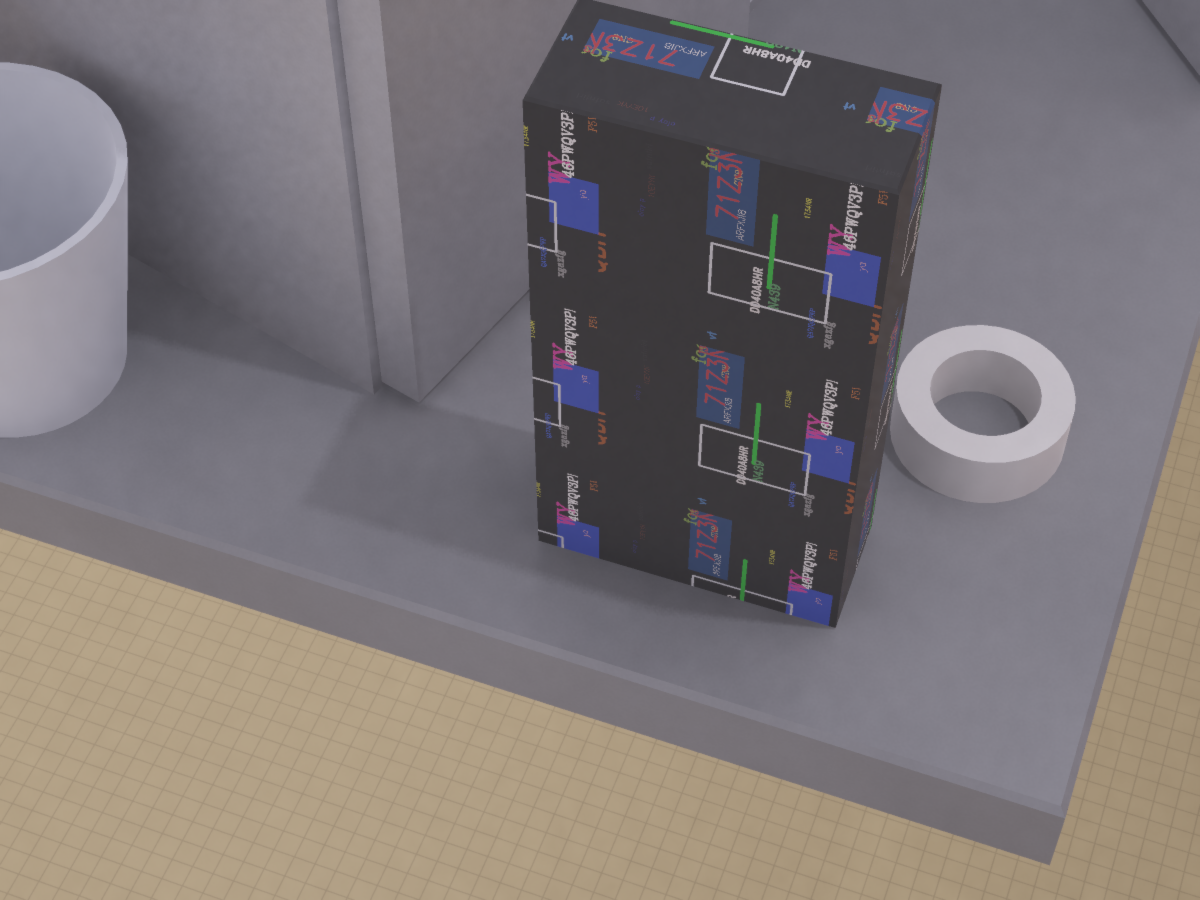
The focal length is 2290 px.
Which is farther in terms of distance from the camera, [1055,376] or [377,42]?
[1055,376]

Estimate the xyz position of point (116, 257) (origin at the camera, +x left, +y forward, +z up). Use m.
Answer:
(0.135, 0.639, 0.054)

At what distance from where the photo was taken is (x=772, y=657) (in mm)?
625

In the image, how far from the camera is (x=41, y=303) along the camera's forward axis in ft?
2.031

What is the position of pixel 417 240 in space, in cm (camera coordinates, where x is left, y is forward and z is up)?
(5.0, 62.8, 5.8)

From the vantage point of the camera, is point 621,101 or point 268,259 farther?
point 268,259

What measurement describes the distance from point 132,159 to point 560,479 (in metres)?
0.166

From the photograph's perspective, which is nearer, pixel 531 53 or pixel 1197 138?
pixel 531 53

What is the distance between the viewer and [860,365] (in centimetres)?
54.3

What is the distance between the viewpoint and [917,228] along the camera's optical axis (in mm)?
550

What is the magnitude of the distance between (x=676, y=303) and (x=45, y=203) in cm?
23.1

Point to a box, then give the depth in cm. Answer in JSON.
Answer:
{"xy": [717, 300], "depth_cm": 54.3}

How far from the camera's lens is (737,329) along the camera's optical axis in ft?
1.798

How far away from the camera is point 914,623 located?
2.072 ft

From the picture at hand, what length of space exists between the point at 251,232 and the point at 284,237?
0.048ft

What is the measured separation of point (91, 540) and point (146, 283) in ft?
0.286

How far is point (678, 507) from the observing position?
2.008 ft

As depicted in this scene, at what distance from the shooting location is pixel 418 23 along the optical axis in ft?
1.885
